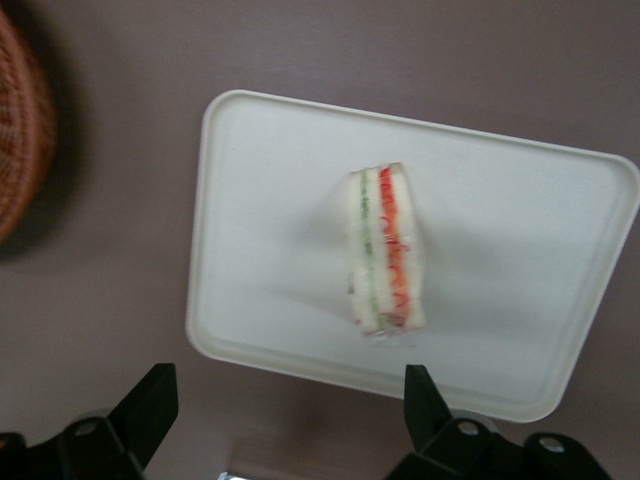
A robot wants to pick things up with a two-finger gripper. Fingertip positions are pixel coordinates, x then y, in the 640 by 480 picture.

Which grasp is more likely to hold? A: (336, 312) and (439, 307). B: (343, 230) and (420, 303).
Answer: A

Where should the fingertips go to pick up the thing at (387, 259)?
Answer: [[330, 280], [436, 253]]

